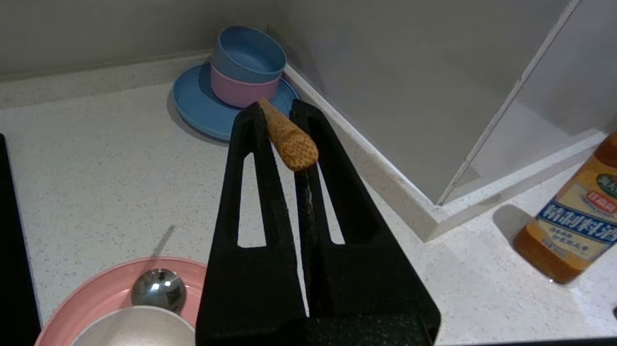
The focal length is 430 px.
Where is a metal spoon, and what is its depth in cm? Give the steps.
Location: (159, 291)
Edge pixels: (134, 284), (185, 294)
Apparent size = sqrt((185 - 134)^2 + (294 - 284)^2) = 52 px
True size ≈ 4.9 cm
Depth = focal length * true size / apparent size = 430 * 4.9 / 52 = 40.5 cm
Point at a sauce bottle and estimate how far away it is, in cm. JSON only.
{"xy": [588, 212], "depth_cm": 45.1}
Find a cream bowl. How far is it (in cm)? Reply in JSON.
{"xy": [128, 342], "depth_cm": 36.7}
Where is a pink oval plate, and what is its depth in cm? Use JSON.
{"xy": [95, 297], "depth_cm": 39.5}
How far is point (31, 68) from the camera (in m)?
0.61
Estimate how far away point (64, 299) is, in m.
0.37
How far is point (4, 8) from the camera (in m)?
0.54
